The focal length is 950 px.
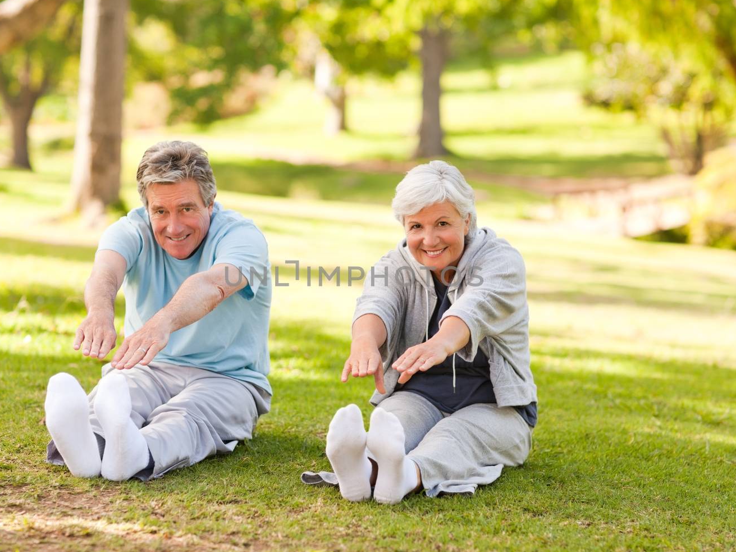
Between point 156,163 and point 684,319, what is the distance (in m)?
7.37

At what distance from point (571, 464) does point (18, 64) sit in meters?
29.2

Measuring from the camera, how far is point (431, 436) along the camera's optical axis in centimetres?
386

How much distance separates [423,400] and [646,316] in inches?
252

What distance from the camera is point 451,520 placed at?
3.42 metres

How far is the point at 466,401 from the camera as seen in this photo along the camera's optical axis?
13.5 ft

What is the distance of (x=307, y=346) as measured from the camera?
6.96 meters

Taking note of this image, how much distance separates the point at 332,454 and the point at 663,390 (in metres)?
3.68

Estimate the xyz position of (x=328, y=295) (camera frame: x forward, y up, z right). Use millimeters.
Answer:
(9729, -195, -402)

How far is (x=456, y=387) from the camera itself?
417cm

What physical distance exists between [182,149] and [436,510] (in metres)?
1.84

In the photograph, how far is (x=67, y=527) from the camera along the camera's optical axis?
316 centimetres

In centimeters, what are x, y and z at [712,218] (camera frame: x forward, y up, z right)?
(1874, 112, 674)

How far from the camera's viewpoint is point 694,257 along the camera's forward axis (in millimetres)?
16424

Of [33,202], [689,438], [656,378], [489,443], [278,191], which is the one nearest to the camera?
[489,443]

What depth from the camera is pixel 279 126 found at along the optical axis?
38.6 metres

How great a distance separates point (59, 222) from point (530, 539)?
413 inches

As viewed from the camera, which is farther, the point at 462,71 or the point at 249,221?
the point at 462,71

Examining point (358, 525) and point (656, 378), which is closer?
point (358, 525)

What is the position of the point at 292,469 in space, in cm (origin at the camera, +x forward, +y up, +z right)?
(399, -81, -32)

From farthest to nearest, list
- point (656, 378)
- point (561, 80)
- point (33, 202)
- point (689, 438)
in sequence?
1. point (561, 80)
2. point (33, 202)
3. point (656, 378)
4. point (689, 438)

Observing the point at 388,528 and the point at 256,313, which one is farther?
the point at 256,313

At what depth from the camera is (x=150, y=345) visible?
3618 mm
